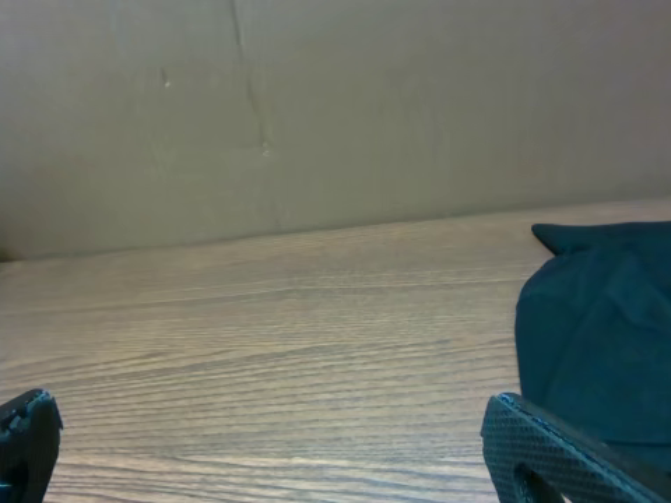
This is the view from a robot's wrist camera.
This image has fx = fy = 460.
**how far away is the black garment at pixel (619,301) from the camera in this shot
Report lengths in inches.**
Maybe 14.0 inches.

**Where's the black garment at pixel (619,301) relative to the claw, left or right?**
Looks like right.

